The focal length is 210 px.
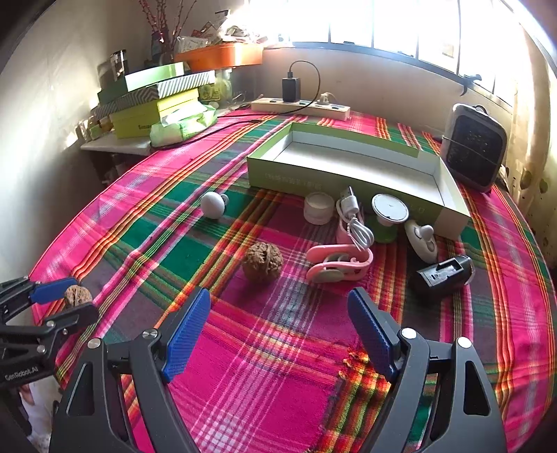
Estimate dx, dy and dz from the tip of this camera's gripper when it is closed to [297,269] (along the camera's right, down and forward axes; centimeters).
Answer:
(1.4, -1.0, 3.0)

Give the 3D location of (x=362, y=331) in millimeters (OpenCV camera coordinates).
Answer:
(40, 46, 88)

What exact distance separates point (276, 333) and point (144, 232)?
0.167m

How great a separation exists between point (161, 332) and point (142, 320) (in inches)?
3.17

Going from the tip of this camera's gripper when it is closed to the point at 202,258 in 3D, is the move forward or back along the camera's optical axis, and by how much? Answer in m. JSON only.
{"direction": "forward", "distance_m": 0.039}

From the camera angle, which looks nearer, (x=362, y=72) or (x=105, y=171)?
(x=362, y=72)

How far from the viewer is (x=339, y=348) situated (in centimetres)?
11.5

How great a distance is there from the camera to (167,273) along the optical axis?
158mm

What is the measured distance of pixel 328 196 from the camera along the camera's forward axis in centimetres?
19.2

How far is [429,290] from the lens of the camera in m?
0.120

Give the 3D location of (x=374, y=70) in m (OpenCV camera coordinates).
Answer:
(0.289, -0.486, 0.449)

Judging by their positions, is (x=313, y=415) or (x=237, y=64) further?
(x=237, y=64)

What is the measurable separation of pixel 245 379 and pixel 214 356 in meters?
0.025

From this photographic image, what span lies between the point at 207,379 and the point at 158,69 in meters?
0.632

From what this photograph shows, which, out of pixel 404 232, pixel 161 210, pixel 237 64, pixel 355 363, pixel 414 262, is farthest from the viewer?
pixel 237 64

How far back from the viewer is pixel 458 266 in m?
0.125

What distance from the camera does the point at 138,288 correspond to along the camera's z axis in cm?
14.6

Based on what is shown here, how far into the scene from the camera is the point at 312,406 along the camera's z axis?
90 mm

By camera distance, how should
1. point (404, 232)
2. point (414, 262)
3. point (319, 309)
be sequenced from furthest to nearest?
point (404, 232) → point (414, 262) → point (319, 309)

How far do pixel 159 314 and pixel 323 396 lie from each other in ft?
0.404

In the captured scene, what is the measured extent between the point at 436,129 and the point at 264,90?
1.938 ft

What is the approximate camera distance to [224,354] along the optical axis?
11.4cm

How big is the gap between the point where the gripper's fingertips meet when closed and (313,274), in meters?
0.028

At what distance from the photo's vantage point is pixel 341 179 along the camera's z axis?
185 mm

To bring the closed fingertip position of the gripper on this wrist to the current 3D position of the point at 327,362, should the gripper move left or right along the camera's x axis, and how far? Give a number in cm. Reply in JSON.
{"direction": "right", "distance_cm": 2.9}

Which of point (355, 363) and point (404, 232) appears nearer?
point (355, 363)

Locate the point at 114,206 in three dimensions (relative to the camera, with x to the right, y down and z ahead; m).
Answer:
(-0.222, -0.038, 0.230)
